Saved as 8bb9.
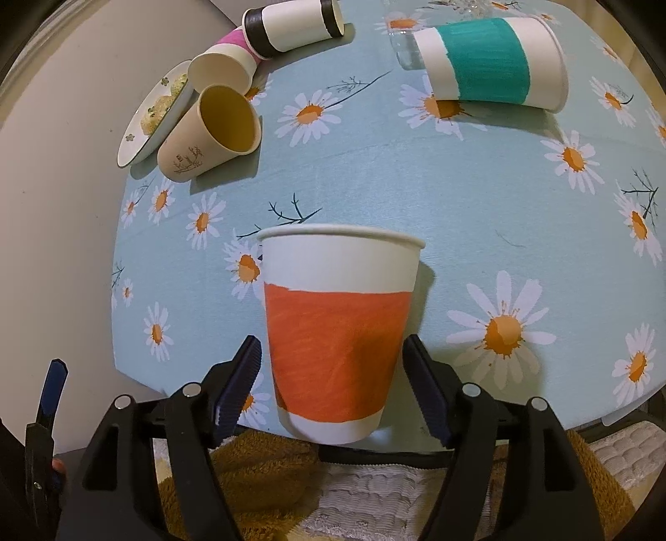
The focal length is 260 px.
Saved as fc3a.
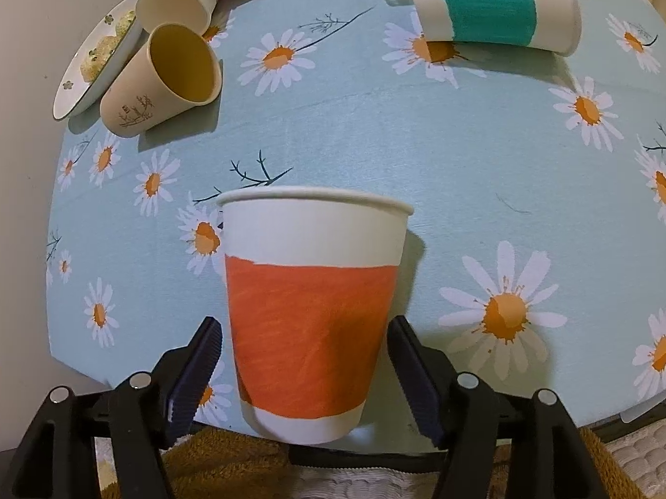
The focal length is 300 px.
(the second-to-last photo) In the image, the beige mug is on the left.
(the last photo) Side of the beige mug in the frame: left.
